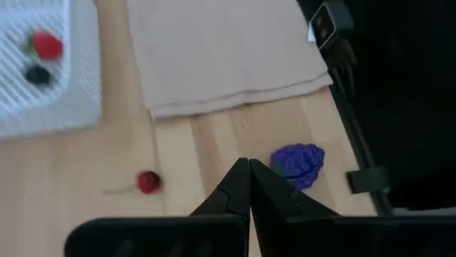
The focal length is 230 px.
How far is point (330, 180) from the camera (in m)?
0.260
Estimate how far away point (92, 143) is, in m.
0.253
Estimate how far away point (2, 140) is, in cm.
24.6
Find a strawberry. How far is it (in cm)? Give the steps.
Location: (45, 45)
Edge pixels: (40, 57), (51, 34)
Apparent size = sqrt((51 - 40)^2 + (57 - 34)^2) = 25 px
Physical size: about 2.9 cm
Distance = focal length * physical size / apparent size = 230 * 2.9 / 25 = 26.7 cm
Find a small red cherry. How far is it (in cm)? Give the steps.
Location: (149, 180)
Edge pixels: (137, 182), (160, 182)
Apparent size = 160 - 137 = 23 px
Physical size: about 2.3 cm
Distance = focal length * physical size / apparent size = 230 * 2.3 / 23 = 23.0 cm
